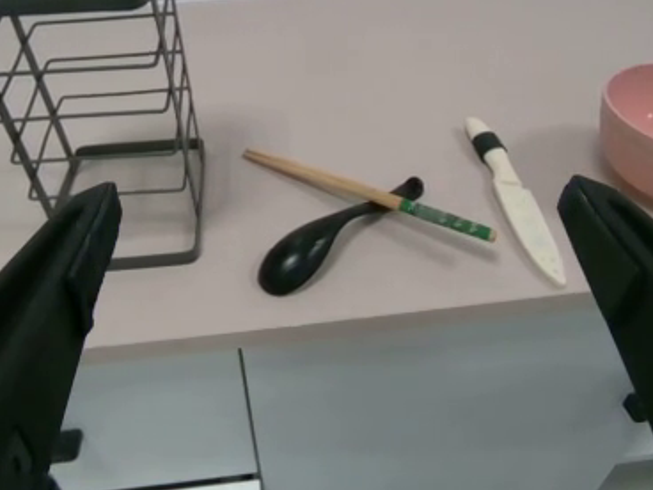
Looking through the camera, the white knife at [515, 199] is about 46.5 centimetres away.
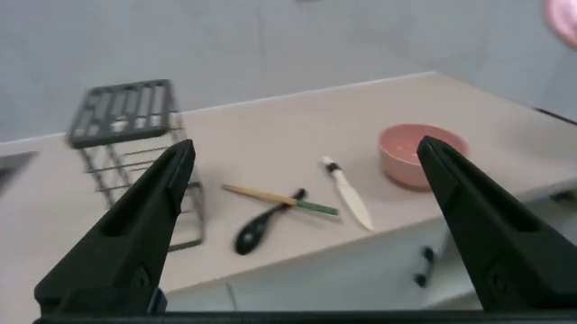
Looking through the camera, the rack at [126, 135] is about 34.2 centimetres away.
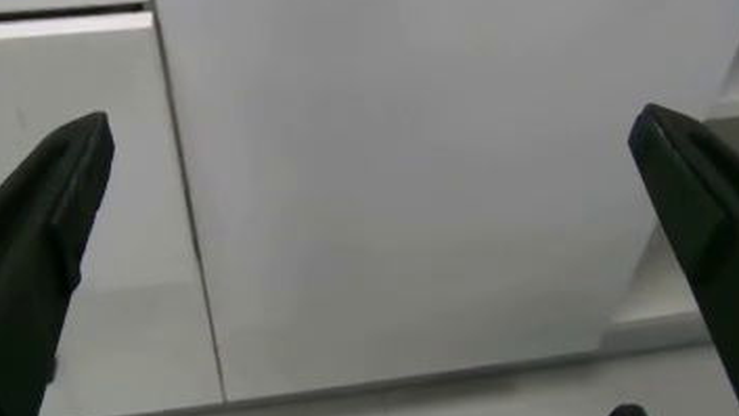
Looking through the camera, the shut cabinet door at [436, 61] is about 44.9 centimetres away.
